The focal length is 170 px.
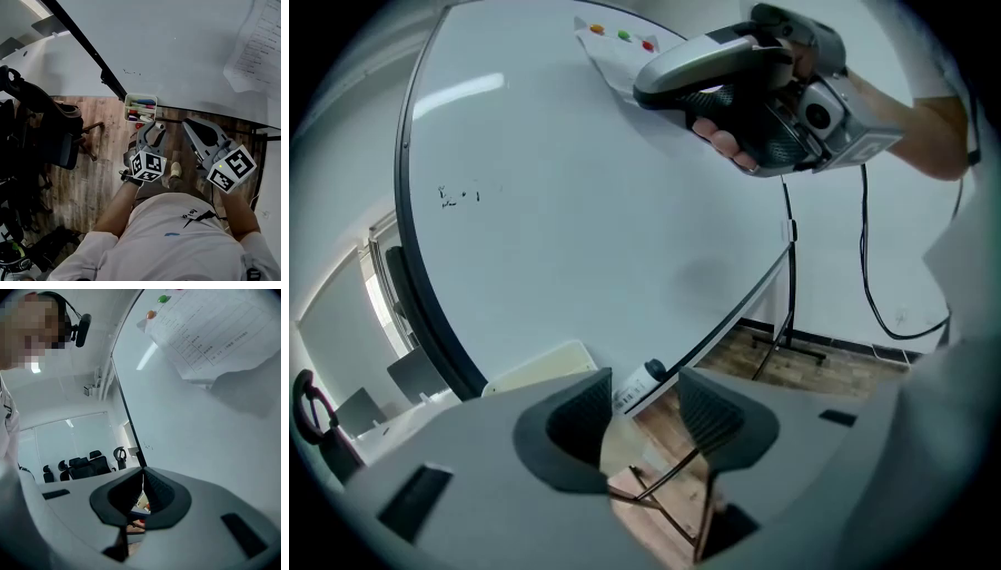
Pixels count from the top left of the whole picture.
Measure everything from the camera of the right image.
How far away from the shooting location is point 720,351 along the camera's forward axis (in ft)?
4.181

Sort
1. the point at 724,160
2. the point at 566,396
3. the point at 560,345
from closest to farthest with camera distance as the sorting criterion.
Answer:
1. the point at 566,396
2. the point at 560,345
3. the point at 724,160

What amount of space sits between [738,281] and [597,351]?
13.83 inches

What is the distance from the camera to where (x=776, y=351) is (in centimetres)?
104.6

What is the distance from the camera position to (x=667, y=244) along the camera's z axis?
0.243 m

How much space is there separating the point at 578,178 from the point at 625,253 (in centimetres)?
10.5

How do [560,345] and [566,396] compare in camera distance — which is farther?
[560,345]

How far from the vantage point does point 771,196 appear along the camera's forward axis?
0.516 meters

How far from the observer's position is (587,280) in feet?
0.605

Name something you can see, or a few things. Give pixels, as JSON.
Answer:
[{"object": "white marker", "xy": [635, 387]}]

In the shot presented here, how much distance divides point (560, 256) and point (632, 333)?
0.446 feet

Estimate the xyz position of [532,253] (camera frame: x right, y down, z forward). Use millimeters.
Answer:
(-114, -32, 148)

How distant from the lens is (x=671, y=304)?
0.259 meters

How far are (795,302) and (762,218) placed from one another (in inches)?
33.46

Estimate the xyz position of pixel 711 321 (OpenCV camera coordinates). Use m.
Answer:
(0.136, 0.074, 0.329)

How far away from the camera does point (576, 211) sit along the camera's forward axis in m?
0.168

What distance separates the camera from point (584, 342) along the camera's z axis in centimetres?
18.8
